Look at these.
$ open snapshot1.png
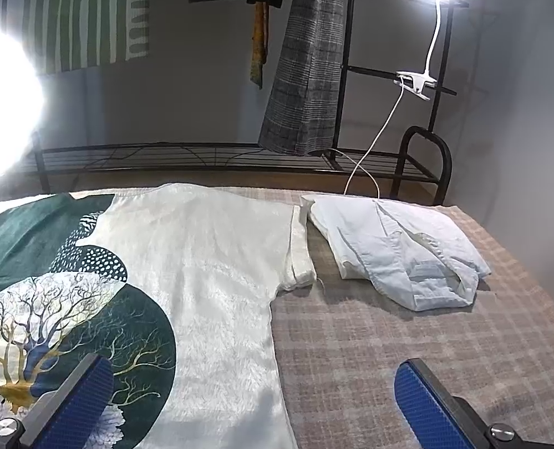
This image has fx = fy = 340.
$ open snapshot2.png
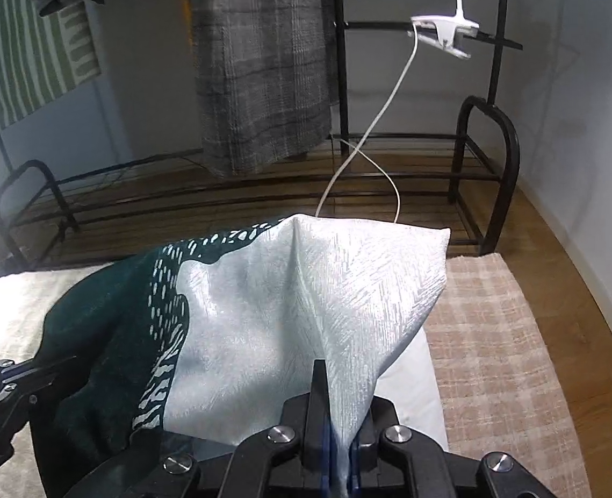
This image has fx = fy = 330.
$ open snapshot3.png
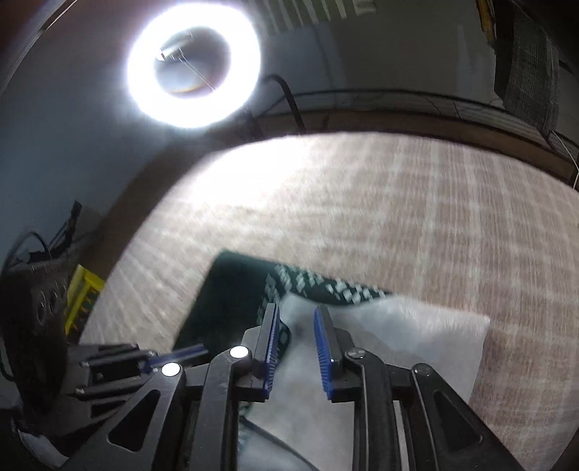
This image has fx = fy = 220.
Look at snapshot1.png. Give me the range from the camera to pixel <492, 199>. 111.6 cm
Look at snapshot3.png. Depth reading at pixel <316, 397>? 10.3 cm
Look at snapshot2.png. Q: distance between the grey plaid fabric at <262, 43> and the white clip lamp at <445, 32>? 28.6 cm
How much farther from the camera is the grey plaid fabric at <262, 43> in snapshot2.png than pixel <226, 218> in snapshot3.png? 14.5 cm
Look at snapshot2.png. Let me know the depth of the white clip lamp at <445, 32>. 41.6 cm
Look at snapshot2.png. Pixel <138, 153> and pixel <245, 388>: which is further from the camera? Pixel <138, 153>
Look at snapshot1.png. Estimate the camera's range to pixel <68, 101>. 131.0 cm
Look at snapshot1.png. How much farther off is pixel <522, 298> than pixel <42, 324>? 14.1 cm
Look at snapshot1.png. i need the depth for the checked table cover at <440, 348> 34.6 cm
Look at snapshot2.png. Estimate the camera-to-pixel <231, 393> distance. 10.8 cm
